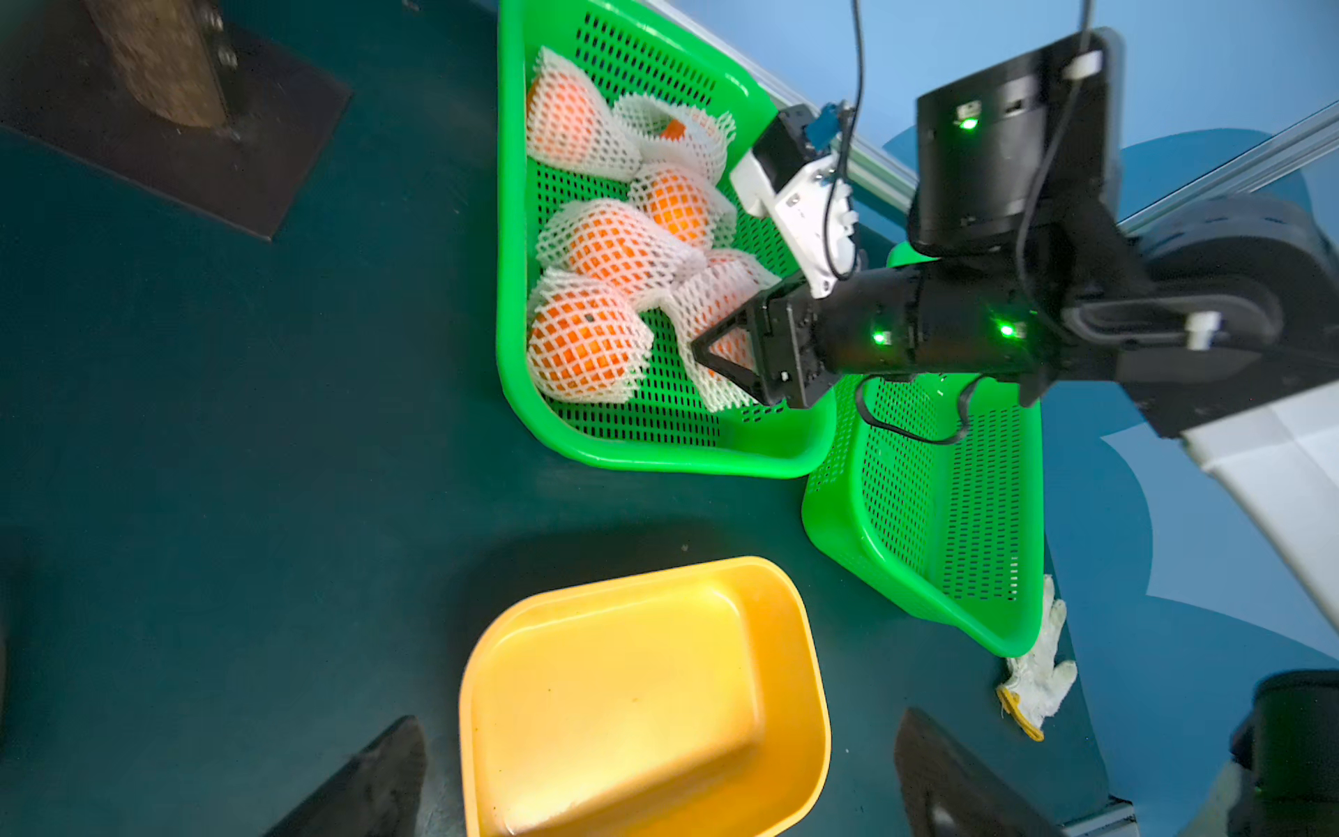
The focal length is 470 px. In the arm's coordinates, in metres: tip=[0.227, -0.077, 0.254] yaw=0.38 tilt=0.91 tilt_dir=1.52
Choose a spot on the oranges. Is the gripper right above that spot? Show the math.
Oranges: pixel (579, 348)
Spot straight below the gripper: (489, 654)
Gap right in the picture ≈ 0.032 m
Gap up in the picture ≈ 0.175 m
Picture right, in the arm's axes = (cos(yaw), sin(yaw)) = (cos(0.38), sin(0.38)) = (0.929, 0.371)
Picture up, in the arm's axes = (-sin(yaw), cos(yaw)) = (-0.371, 0.929)
Move = gap right × picture right + gap up × picture up = 0.032 × (0.929, 0.371) + 0.175 × (-0.371, 0.929) = (-0.035, 0.174) m
Target = tip + move = (0.227, -0.077) + (-0.035, 0.174) = (0.192, 0.097) m
Distance to move = √((-0.035)² + 0.174²) = 0.177 m
Lined up (within 0.02 m)? 0.177 ≥ 0.02, so no
